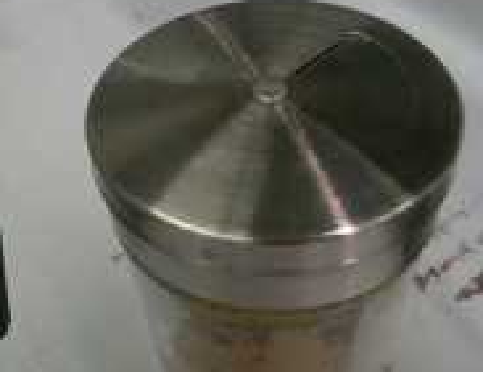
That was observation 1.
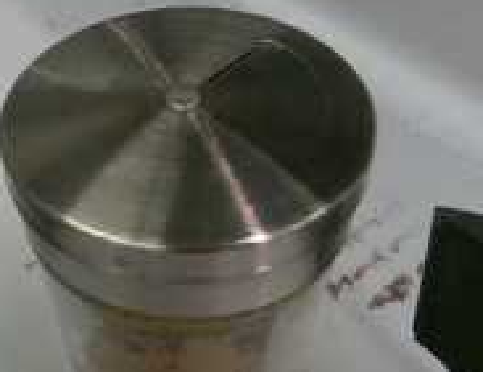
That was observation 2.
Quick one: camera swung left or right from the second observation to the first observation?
left

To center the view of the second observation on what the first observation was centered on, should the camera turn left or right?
left

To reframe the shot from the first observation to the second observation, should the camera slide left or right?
right

